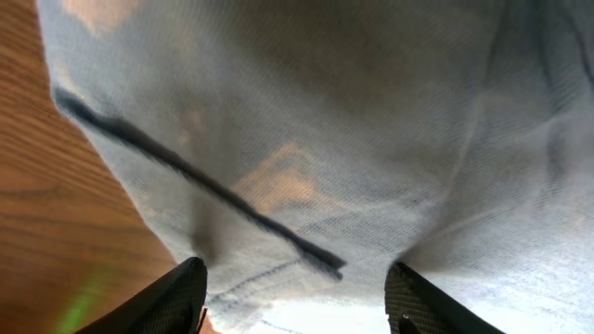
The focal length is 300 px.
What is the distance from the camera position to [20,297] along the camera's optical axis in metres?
0.146

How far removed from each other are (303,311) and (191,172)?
0.244 ft

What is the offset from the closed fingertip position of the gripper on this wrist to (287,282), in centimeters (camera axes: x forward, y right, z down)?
(0.9, -0.3, 0.6)

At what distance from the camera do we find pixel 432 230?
3.27 inches

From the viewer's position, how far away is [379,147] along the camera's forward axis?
0.069 metres

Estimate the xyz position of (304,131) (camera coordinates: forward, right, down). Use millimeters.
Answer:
(68, 2, -8)

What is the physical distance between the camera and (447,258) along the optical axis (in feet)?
0.292

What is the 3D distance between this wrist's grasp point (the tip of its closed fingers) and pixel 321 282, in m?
0.013

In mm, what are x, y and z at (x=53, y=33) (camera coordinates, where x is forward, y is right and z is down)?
(62, -51, -28)

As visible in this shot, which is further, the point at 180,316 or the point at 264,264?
the point at 264,264

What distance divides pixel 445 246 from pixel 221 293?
8.2 centimetres

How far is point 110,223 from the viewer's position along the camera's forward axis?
0.101 metres

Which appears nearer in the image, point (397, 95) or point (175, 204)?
point (397, 95)

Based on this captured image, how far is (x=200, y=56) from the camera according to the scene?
0.197 feet

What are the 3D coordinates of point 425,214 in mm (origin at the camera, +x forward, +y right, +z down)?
(80, 34, 12)

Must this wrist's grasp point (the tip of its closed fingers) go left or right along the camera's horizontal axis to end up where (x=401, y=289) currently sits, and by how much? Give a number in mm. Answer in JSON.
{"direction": "right", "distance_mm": 30}

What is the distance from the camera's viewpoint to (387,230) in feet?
0.279

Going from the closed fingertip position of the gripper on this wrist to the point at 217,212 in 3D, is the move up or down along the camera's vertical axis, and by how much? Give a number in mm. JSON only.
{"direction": "up", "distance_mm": 21}

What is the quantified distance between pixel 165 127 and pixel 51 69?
0.027 metres

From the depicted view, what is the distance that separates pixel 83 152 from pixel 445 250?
106mm

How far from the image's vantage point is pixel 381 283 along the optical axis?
0.101 meters

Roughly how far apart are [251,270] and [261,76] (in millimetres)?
68

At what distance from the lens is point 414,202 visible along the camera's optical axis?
7.8 centimetres

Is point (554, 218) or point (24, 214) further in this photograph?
point (24, 214)
